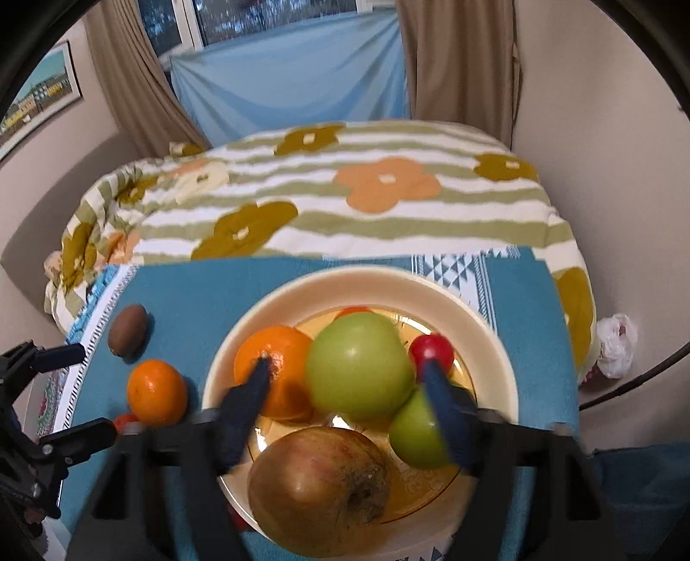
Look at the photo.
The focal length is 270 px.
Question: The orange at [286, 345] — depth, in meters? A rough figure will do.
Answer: 0.15m

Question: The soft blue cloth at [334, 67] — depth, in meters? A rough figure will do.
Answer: 0.94m

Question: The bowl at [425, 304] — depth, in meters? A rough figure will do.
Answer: 0.19m

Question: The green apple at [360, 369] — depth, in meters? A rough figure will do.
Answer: 0.11m

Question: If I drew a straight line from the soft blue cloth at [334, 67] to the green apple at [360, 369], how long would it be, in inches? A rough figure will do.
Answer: 56in

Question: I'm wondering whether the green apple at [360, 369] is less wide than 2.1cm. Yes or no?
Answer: No

